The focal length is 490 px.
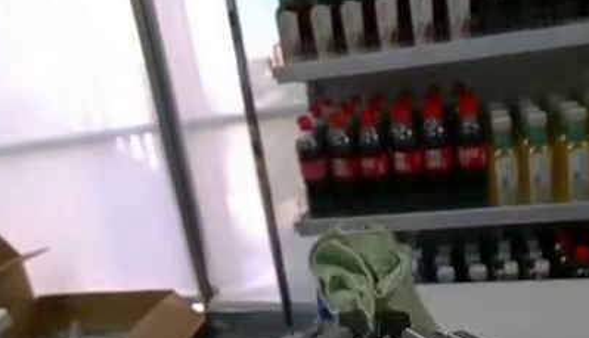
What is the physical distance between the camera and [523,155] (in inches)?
39.74

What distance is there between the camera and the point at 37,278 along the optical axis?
2.38 meters

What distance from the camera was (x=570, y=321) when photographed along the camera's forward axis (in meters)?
0.49

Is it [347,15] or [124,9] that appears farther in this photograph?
[124,9]

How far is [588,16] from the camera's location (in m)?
0.95

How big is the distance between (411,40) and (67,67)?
1534mm

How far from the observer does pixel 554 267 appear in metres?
1.07

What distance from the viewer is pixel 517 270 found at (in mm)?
1066

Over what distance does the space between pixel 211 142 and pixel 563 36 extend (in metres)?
1.34

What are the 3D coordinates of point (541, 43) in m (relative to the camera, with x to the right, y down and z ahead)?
(0.490, -0.249, 0.939)

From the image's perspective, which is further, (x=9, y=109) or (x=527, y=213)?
(x=9, y=109)

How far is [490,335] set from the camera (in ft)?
1.61

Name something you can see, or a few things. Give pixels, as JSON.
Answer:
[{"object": "pinched green fabric", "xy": [363, 276]}]

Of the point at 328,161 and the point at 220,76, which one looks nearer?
the point at 328,161

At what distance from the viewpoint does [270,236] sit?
1105mm

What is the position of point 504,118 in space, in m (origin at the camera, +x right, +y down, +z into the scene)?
(0.448, -0.107, 1.008)

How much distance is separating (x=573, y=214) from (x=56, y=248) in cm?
215.7

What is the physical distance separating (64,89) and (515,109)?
1763 mm
